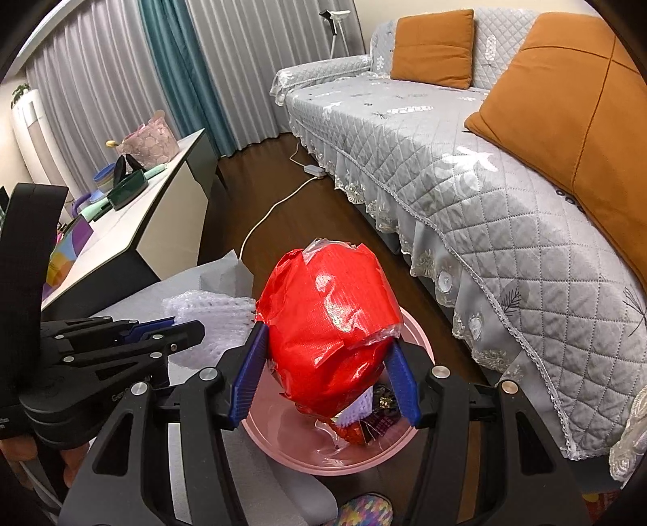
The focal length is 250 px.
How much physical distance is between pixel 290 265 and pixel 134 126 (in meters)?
2.363

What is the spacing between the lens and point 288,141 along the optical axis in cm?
180.8

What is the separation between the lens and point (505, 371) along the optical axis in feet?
0.956

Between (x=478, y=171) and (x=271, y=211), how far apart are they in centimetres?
93.6

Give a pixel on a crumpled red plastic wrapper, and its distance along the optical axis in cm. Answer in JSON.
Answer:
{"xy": [327, 323], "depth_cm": 9.2}

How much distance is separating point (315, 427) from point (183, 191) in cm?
76.2

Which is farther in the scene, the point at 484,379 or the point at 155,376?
the point at 484,379

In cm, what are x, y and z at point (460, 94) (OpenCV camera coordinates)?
(45.8, -57.0, 58.8)

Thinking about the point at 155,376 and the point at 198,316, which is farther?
the point at 198,316

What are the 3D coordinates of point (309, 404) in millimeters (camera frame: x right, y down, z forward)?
(-6, 59, 94)

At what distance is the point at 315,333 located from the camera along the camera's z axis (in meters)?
0.093

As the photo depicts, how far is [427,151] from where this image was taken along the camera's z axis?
1.089ft

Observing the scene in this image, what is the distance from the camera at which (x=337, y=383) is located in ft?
0.292

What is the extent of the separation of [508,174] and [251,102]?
2085mm

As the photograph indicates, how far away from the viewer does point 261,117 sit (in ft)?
5.906

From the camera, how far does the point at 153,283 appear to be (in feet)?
1.349

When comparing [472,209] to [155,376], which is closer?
[155,376]

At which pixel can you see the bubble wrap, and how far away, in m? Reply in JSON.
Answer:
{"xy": [218, 316], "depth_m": 0.179}

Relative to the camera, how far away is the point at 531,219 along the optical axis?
0.191 metres
